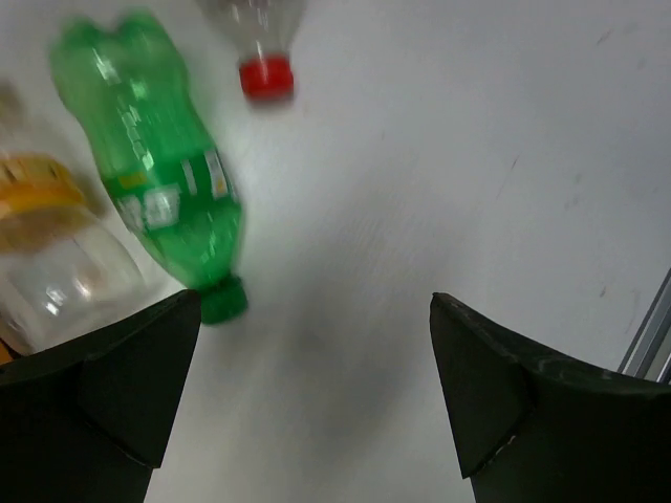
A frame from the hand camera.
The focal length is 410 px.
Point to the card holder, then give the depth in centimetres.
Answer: card holder not visible
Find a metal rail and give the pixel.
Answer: (652, 333)
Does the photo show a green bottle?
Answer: yes
